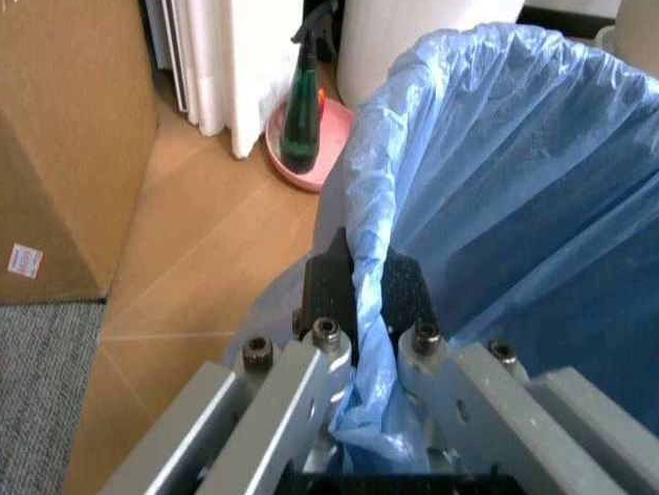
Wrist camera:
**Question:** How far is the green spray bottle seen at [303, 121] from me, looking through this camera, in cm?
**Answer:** 62.6 centimetres

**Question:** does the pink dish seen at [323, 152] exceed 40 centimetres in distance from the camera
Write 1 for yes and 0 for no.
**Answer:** 1

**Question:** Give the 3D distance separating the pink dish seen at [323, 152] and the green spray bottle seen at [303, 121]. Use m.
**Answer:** 0.103 metres

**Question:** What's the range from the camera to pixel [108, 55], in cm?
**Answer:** 47.3 centimetres

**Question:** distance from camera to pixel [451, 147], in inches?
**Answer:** 6.8 inches

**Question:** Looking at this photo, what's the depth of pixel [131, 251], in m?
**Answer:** 0.548 metres

